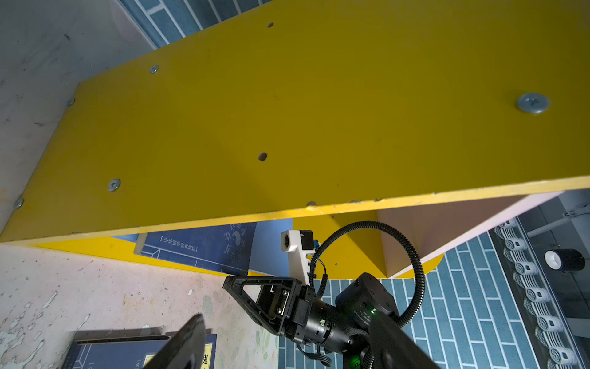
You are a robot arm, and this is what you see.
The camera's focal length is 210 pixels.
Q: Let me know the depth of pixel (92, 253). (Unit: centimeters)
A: 25.5cm
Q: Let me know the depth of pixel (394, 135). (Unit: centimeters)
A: 11.2cm
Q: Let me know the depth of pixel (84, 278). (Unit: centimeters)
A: 25.4cm
